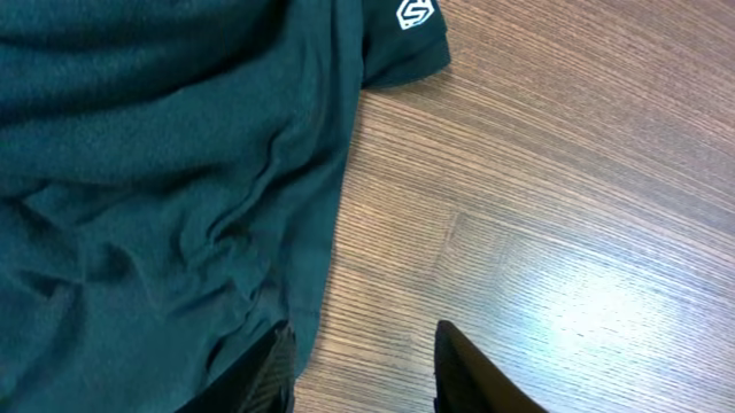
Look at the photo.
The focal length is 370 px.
I need to know whether the garment seen at (179, 101) is less than 8 in from the hand's fingertips.
a. No b. Yes
-> b. Yes
I need to know whether the small white logo seen at (417, 16) is less than 13 in from the hand's fingertips.
a. Yes b. No
-> a. Yes
